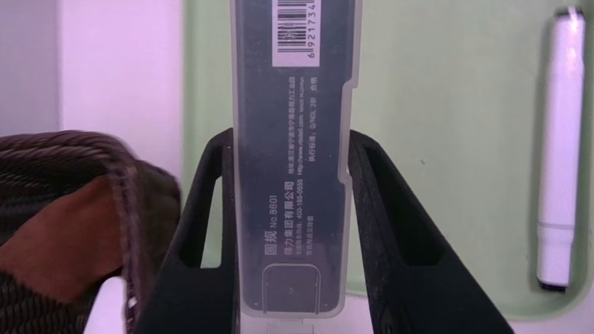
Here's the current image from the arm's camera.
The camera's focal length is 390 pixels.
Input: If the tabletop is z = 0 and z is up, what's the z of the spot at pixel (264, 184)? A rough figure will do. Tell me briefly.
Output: Its height is 0.16 metres.
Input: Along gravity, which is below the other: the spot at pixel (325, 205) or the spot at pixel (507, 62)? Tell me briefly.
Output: The spot at pixel (507, 62) is lower.
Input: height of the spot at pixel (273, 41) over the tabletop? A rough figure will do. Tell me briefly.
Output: Its height is 0.17 metres.
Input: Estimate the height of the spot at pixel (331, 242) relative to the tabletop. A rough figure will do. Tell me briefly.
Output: Its height is 0.15 metres.
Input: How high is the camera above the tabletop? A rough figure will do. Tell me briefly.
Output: It's 0.27 metres up.
